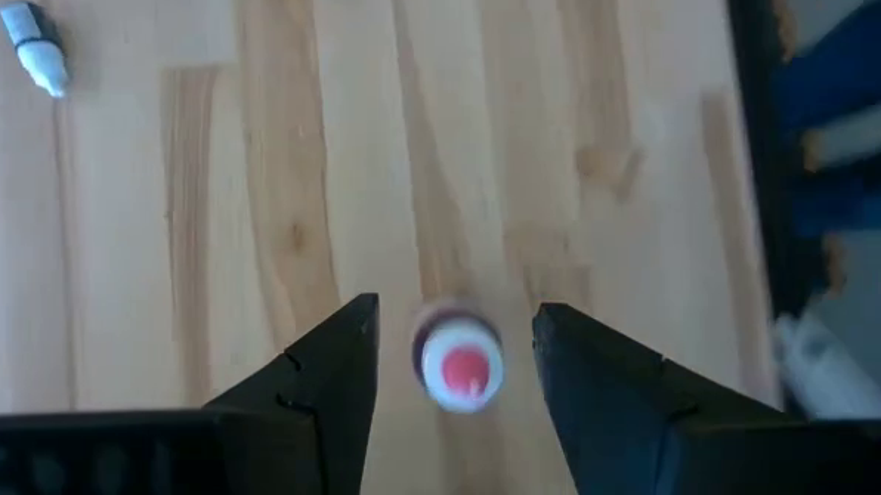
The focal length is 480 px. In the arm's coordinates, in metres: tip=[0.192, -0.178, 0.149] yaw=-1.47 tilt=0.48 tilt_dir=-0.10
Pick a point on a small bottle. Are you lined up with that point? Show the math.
Small bottle: pixel (31, 27)
Going straight down, the gripper lands at: (410, 302)
Gap right in the picture ~ -0.193 m
Gap up in the picture ~ 0.139 m
Picture right, in the arm's axes = (cos(yaw), sin(yaw)) = (cos(-1.47), sin(-1.47)) = (0.101, -0.995)
Picture up, in the arm's axes = (-sin(yaw), cos(yaw)) = (0.995, 0.101)
Move = gap right * picture right + gap up * picture up = -0.193 * (0.101, -0.995) + 0.139 * (0.995, 0.101) = (0.119, 0.206) m
Target = tip + move = (0.192, -0.178) + (0.119, 0.206) = (0.311, 0.028) m
Length of the move = sqrt(0.119**2 + 0.206**2) = 0.238 m
Lined up (within 0.02 m)? 0.238 >= 0.02, so no
